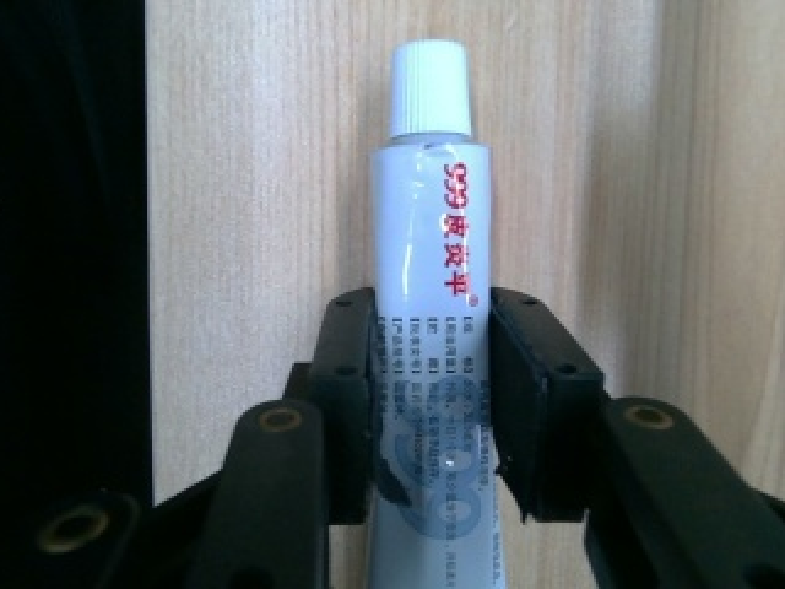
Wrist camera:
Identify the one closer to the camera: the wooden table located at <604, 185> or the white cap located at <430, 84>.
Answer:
the white cap
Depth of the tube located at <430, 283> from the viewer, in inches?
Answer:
3.2 inches
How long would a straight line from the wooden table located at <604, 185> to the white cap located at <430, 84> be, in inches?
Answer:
1.9 inches
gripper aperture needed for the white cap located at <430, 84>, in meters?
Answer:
0.011 meters
